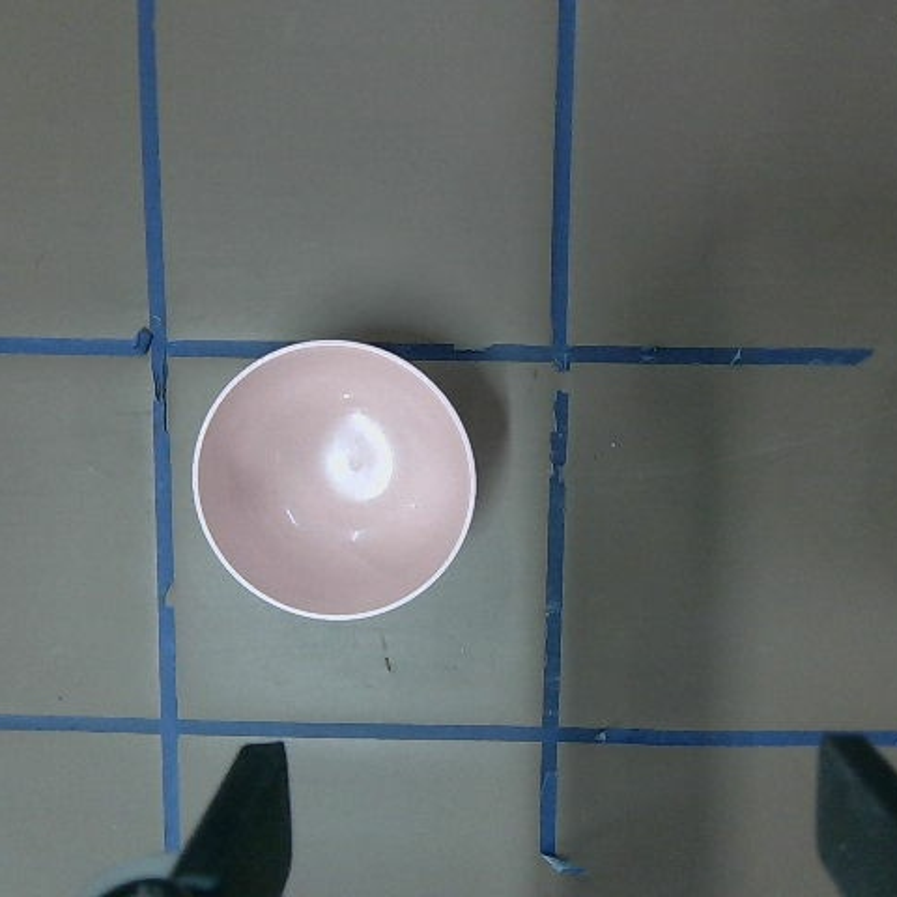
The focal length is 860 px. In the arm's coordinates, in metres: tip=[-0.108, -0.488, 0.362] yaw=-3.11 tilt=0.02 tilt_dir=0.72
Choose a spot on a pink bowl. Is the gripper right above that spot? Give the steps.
Pink bowl: pixel (331, 462)
Where the gripper would land: (510, 473)
Error right in the picture: about -0.107 m
Error up in the picture: about 0.008 m
Picture right, in the arm's axes = (cos(yaw), sin(yaw)) = (cos(-3.11), sin(-3.11)) = (-1.000, -0.032)
Picture up, in the arm's axes = (-sin(yaw), cos(yaw)) = (0.032, -1.000)
Move = error right * picture right + error up * picture up = -0.107 * (-1.000, -0.032) + 0.008 * (0.032, -1.000) = (0.107, -0.005) m
New position = tip + move = (-0.108, -0.488) + (0.107, -0.005) = (-0.001, -0.493) m
Distance to move = sqrt(0.107^2 + (-0.005)^2) = 0.107 m
Lined up (within 0.02 m)? 0.107 >= 0.02, so no
